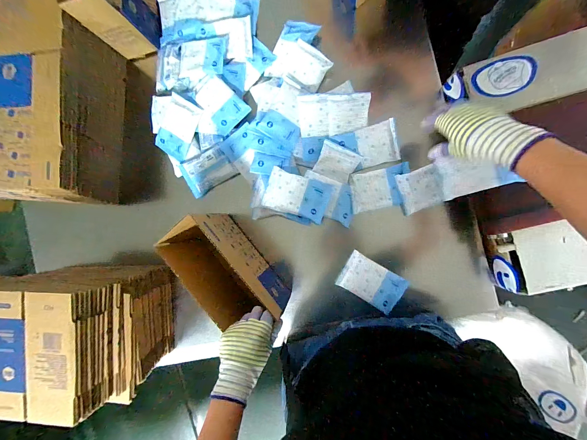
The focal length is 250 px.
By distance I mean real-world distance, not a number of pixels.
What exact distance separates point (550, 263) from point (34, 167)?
1.037 m

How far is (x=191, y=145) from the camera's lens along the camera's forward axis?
0.632m

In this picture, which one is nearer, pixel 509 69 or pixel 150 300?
pixel 509 69

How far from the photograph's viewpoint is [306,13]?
0.783 meters

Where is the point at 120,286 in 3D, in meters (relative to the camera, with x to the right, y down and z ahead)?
(-0.346, 0.133, 0.507)

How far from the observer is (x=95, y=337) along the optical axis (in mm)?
468

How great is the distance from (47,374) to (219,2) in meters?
0.854

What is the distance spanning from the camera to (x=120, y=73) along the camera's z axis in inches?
26.61

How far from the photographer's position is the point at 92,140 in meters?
0.640

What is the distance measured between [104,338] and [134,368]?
10.7 cm

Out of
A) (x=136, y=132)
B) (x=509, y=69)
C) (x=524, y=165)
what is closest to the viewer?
(x=524, y=165)

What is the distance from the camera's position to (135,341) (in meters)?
0.540

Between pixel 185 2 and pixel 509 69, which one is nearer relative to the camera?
pixel 509 69

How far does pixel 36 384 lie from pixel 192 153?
53.9cm

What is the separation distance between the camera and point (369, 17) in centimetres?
60.8

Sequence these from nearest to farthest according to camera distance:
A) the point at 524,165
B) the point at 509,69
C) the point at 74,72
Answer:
the point at 524,165 < the point at 509,69 < the point at 74,72

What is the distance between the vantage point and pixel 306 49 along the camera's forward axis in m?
0.557

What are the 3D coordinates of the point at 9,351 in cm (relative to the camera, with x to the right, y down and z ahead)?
(-51.0, 23.6, 45.4)

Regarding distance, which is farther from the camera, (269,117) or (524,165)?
(269,117)

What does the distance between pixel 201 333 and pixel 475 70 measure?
0.899m

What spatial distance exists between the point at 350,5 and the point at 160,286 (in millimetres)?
808

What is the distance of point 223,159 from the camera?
613 millimetres

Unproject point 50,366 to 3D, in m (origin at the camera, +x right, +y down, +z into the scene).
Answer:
(-0.425, 0.257, 0.443)
